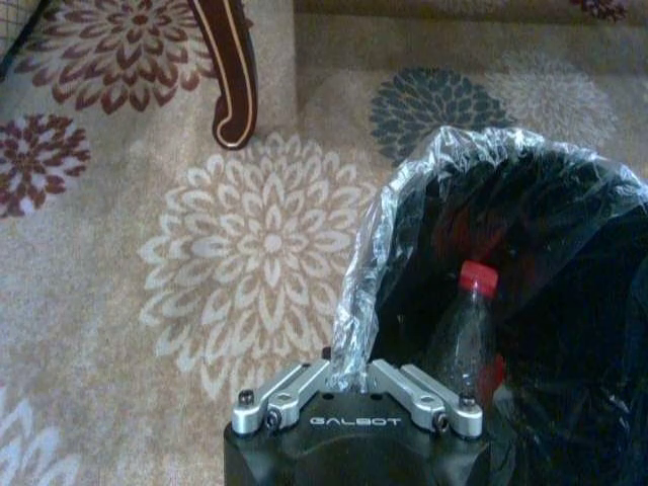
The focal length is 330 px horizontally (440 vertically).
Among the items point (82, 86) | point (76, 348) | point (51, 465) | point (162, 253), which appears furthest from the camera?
point (82, 86)

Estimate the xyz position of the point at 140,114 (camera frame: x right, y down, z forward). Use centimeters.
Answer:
(-39.9, -20.4, 69.6)

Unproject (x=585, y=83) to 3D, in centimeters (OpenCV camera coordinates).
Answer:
(70.0, -32.2, 88.1)

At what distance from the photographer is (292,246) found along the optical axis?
57.8cm

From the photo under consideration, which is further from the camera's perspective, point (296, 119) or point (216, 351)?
point (296, 119)

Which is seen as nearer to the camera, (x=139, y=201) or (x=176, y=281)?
(x=176, y=281)

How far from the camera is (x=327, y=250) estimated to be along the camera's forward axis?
57.9cm

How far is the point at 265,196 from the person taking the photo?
0.623 m

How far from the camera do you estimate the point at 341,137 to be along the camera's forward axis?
71.3 centimetres

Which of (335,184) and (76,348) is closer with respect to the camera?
(76,348)

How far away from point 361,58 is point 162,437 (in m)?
0.765

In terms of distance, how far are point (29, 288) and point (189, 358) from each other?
0.272 m

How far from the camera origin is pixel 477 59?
89.7 cm

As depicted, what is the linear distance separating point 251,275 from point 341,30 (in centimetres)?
62.5

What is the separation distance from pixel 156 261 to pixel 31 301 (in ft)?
0.583

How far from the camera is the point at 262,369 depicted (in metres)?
0.479

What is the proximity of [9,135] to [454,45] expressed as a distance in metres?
1.050

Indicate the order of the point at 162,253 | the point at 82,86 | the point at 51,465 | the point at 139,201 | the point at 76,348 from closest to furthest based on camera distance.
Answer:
the point at 51,465 → the point at 76,348 → the point at 162,253 → the point at 139,201 → the point at 82,86

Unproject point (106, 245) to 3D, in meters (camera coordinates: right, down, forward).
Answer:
(-0.373, 0.004, 0.550)

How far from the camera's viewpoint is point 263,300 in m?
0.528

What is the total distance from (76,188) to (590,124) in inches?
44.84

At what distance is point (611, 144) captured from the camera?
30.46 inches

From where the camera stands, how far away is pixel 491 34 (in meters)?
0.962
